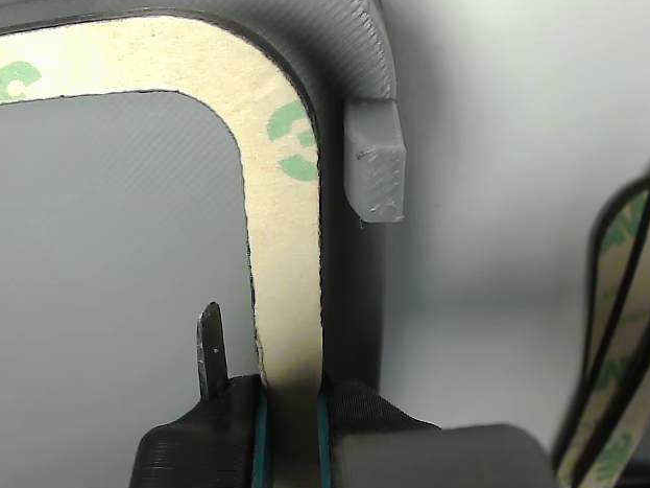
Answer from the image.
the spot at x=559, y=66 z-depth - 0.167 meters
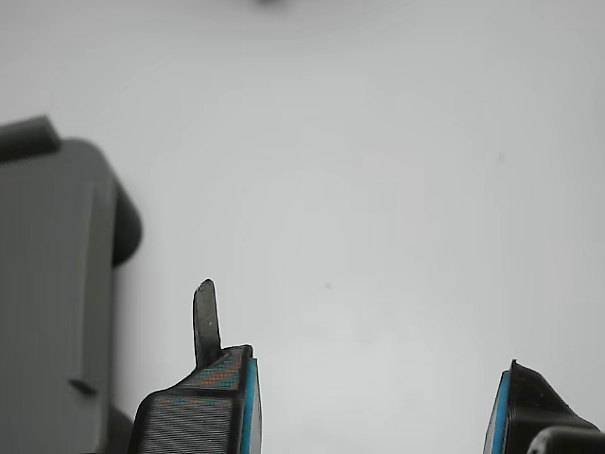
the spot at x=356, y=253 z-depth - 0.328 meters
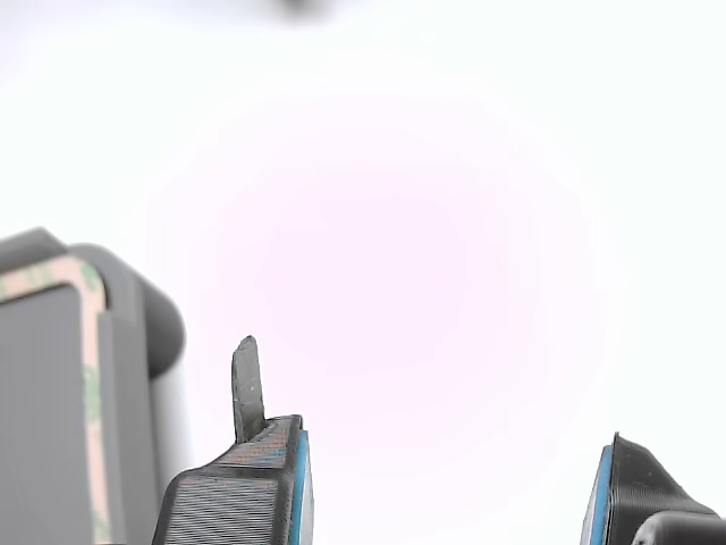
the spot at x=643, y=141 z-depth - 0.326 meters
